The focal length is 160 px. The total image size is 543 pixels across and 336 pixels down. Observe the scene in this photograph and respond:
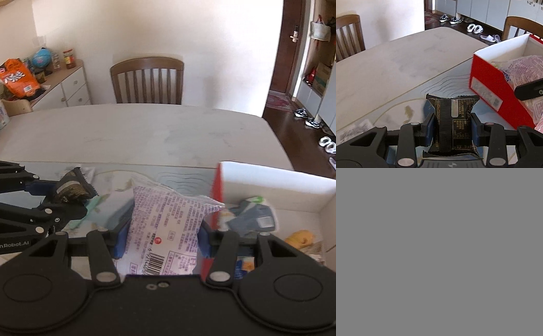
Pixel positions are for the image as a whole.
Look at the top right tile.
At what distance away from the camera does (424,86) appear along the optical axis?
0.42 m

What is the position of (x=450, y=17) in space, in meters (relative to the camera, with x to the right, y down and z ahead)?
(0.191, -1.254, 2.727)

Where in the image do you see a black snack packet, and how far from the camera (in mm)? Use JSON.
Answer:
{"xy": [452, 123], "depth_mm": 125}

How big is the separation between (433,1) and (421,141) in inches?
126.25

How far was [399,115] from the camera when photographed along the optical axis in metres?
0.35

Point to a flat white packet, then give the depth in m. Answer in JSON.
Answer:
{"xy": [353, 130], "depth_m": 0.316}

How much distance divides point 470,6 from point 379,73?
2.28m

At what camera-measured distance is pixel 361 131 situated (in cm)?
31.7

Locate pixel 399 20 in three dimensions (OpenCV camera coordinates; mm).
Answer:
(-344, -532, 1205)

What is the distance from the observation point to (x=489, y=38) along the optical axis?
2139 millimetres

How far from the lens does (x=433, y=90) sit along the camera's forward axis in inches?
16.29

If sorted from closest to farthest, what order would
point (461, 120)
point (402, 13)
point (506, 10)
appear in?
point (461, 120), point (402, 13), point (506, 10)

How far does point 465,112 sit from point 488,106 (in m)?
0.27

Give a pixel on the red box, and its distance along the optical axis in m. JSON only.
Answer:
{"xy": [495, 90], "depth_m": 0.333}

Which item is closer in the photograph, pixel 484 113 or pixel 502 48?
pixel 484 113

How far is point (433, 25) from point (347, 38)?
5.918 feet

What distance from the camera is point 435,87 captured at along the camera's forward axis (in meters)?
0.42

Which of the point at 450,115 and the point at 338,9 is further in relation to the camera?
the point at 338,9

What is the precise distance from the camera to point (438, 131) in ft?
0.41

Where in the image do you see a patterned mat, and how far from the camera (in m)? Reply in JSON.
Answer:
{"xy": [449, 83], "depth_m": 0.432}

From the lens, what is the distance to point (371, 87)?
0.42 meters
